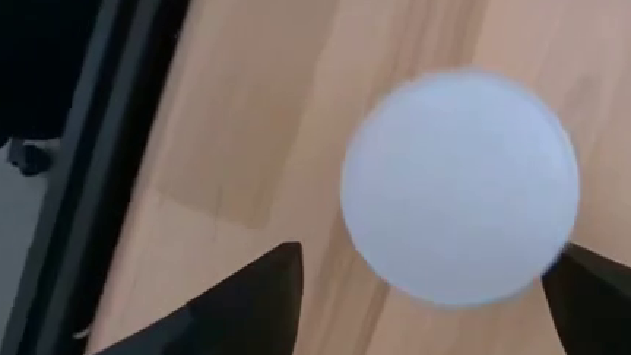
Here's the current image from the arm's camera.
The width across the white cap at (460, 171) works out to 43 millimetres.
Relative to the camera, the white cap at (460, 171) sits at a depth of 86 millimetres.
